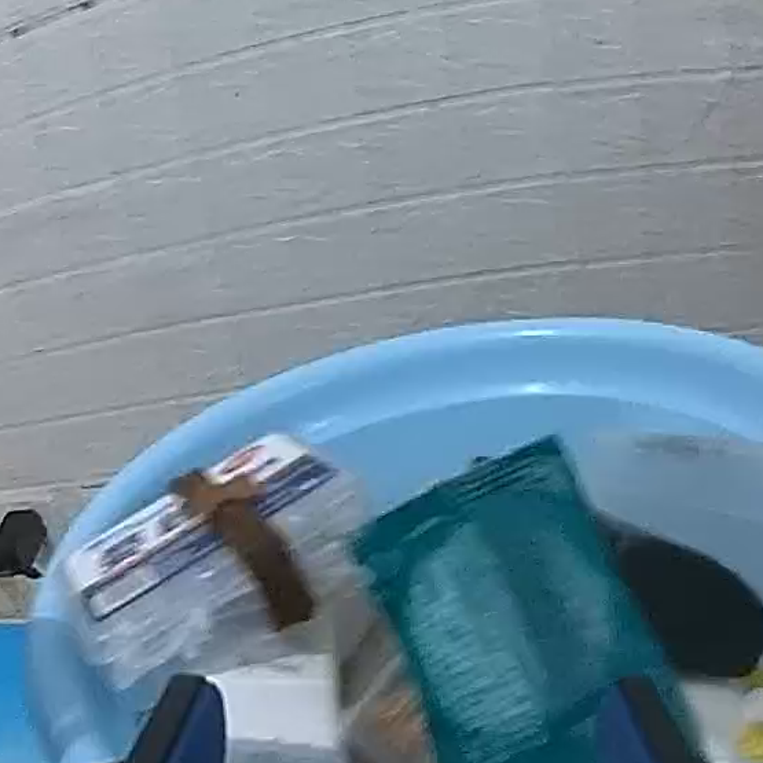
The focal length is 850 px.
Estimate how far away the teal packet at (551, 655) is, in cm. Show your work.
Real size ~ 4.7 cm
Edges: (425, 703), (644, 621)
Size in pixels = sqrt((644 - 425)**2 + (703 - 621)**2) = 234 px
Distance from the camera = focal length * real size / size in pixels = 850 * 4.7 / 234 = 17.1 cm
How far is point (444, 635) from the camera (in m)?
0.170
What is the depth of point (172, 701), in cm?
10.9
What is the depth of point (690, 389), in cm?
29.6
